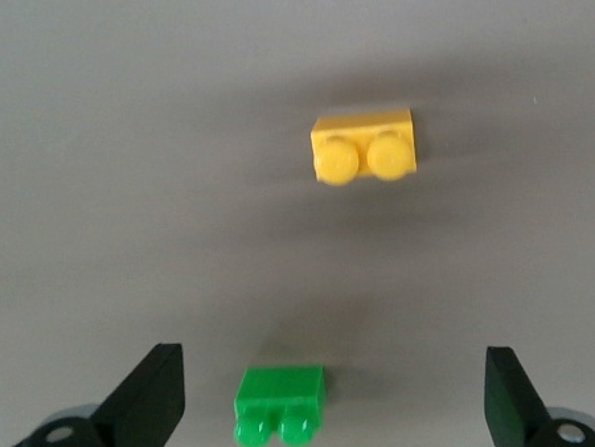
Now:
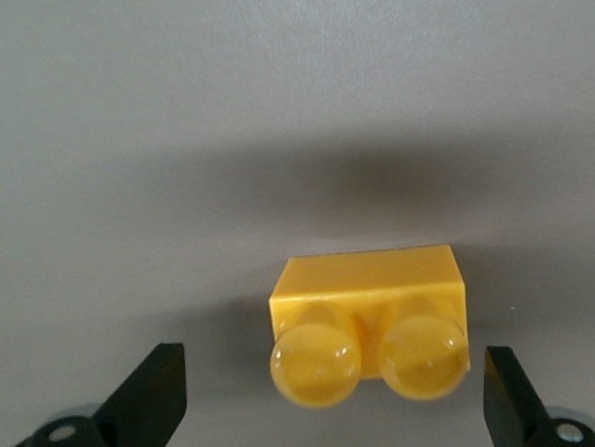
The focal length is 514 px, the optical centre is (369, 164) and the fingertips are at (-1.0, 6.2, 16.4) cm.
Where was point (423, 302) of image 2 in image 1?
[391, 132]
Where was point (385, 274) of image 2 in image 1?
[371, 120]
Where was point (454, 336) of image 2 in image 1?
[406, 149]
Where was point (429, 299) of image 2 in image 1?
[394, 131]
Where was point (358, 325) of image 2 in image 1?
[356, 147]
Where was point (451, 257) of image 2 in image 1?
[409, 112]
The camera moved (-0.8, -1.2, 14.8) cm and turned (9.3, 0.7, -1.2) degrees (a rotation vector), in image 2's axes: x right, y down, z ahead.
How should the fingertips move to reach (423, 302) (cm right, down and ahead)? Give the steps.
In image 1: (391, 132)
Lens distortion: small
Without the rotation = (391, 132) rotated by (-9.3, -0.7, 1.2) degrees = (385, 216)
Shift in y = 216 - 302 = -86 px
Pixels from centre = 216 - 164 = 52 px
Depth = (focal length × move down - pixels from centre × move ahead) / shift = (514 × (-1.2) - 52 × 14.8) / (-86) = (-616.8 - 769.6) / (-86) = -1386.4 / (-86) = 16.1 cm
Right of the camera = (x - centre x) × depth / focal length = (423 - 369) × 16.1 / 514 = 1.7 cm
Down from the camera = (y - centre y) × depth / focal length = (302 - 164) × 16.1 / 514 = 4.3 cm
From the fingertips = (right, down, depth) - fingertips = (1.7, 4.3, 16.1) - (-1.0, 6.2, 16.4) = (2.7, -1.9, -0.3) cm
Between the fingers? no
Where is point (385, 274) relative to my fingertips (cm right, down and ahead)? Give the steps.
In image 1: (371, 120)
Lens distortion: small
Without the rotation = (371, 120) rotated by (-9.3, -0.7, 1.2) degrees = (365, 204)
Shift in y = 204 - 274 = -70 px
Pixels from centre = 204 - 164 = 40 px
Depth = (focal length × move down - pixels from centre × move ahead) / shift = (514 × (-1.2) - 40 × 14.8) / (-70) = (-616.8 - 592) / (-70) = -1208.8 / (-70) = 17.3 cm
Right of the camera = (x - centre x) × depth / focal length = (385 - 369) × 17.3 / 514 = 0.5 cm
Down from the camera = (y - centre y) × depth / focal length = (274 - 164) × 17.3 / 514 = 3.7 cm
From the fingertips = (right, down, depth) - fingertips = (0.5, 3.7, 17.3) - (-1.0, 6.2, 16.4) = (1.5, -2.5, 0.9) cm
Between the fingers? no
